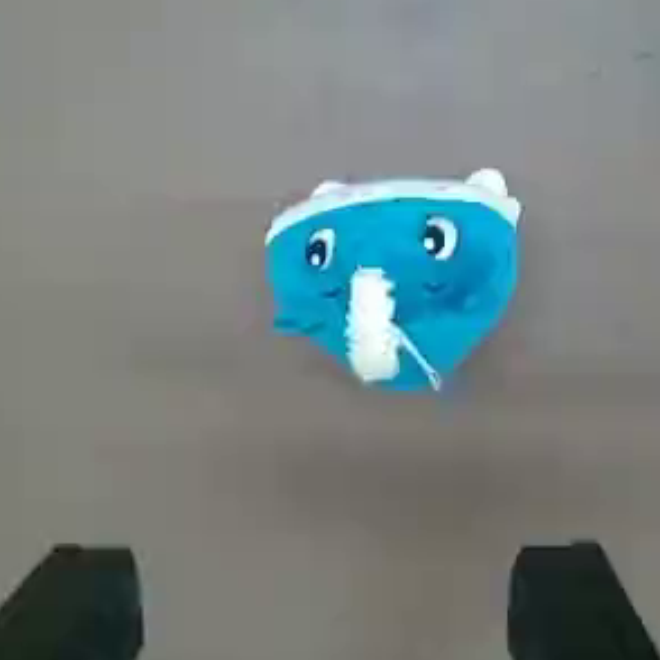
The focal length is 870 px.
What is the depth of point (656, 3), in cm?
58.7
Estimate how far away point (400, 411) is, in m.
0.631
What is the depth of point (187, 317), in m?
0.625
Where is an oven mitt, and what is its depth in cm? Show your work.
Location: (393, 272)
Opposite edges: (274, 295), (515, 275)
Size in the image = √((515 − 274)² + (295 − 275)²) = 242 px
Real size ≈ 13.0 cm
Distance = focal length × real size ÷ size in the image = 870 × 13.0 ÷ 242 = 46.7 cm
